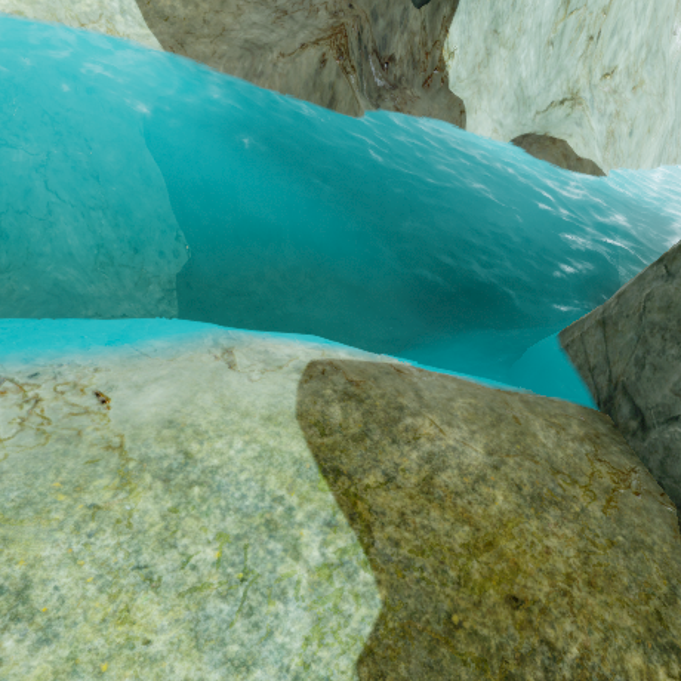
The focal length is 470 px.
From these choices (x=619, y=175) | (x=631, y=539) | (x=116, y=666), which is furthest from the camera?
(x=619, y=175)

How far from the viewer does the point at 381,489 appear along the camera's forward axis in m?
5.32

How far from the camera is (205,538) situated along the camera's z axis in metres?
4.50

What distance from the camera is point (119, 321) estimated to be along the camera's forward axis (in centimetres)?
729

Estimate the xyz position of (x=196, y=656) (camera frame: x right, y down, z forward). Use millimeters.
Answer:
(-1141, 2542, 3788)

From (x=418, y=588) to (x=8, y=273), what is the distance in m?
13.0

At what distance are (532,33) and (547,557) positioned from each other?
20.6m

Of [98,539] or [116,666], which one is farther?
[98,539]

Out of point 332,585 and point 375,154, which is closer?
point 332,585

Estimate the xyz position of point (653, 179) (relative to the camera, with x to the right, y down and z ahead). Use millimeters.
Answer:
(16920, -8621, 24445)

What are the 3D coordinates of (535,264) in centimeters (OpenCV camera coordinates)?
(773, -297, 1819)

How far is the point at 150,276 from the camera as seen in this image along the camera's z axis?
14.4 meters

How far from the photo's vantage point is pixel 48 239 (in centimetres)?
1323

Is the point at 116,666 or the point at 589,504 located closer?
the point at 116,666

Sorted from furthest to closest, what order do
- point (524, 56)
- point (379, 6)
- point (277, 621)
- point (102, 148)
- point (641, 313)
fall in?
point (524, 56) → point (379, 6) → point (102, 148) → point (641, 313) → point (277, 621)

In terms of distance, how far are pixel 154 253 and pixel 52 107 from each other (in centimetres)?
430

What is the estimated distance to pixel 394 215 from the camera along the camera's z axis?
17.1 meters

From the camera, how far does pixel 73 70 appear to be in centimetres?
1414

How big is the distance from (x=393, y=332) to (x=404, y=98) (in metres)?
8.81

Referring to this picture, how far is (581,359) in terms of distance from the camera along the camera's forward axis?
849cm

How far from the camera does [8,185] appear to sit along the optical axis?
12.9 metres

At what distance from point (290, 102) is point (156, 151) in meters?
4.34

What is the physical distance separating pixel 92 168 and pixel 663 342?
47.0 ft
